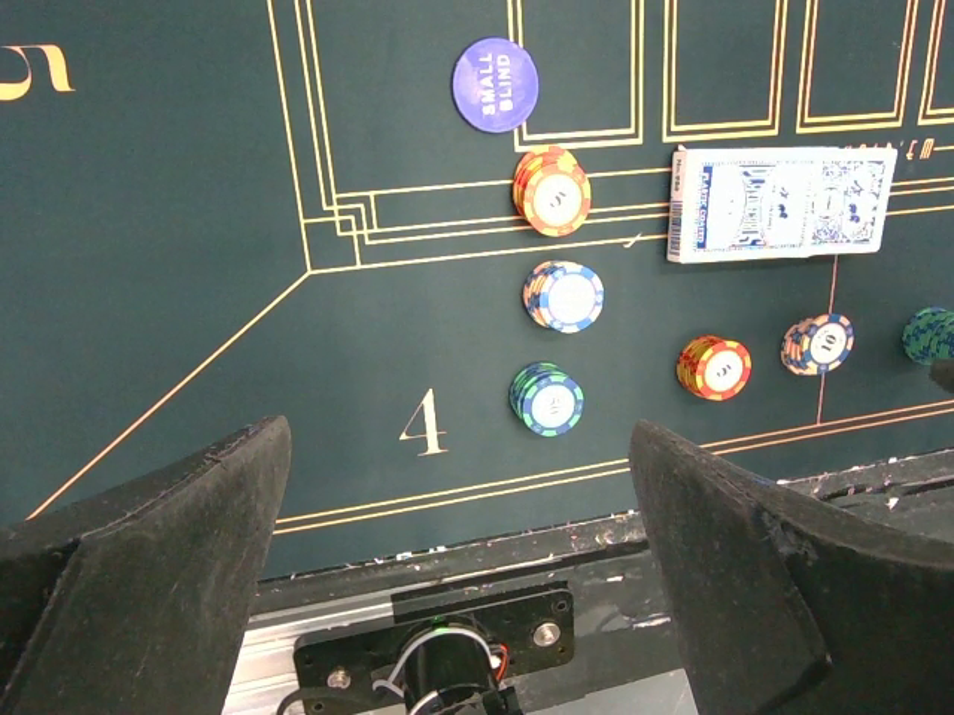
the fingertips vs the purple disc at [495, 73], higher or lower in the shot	Lower.
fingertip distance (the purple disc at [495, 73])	0.24 meters.
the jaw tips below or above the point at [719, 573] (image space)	Above.
